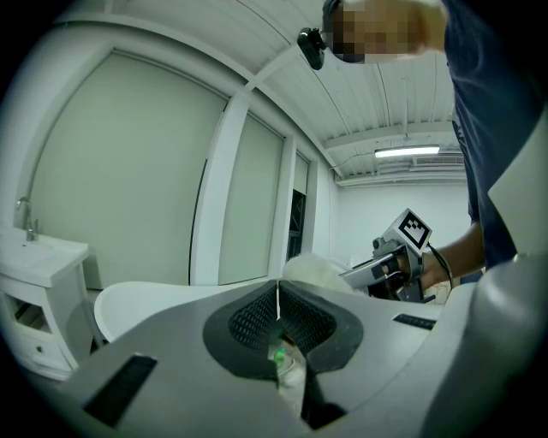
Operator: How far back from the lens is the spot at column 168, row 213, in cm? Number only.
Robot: 83.9
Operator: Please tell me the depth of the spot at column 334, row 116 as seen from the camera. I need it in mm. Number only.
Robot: 1476
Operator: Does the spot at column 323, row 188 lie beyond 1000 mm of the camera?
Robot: yes
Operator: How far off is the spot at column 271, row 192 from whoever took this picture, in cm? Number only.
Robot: 163.4
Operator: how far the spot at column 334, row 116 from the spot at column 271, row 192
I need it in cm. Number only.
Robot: 144.9
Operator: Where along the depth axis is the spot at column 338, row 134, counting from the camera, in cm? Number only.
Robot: 182.1
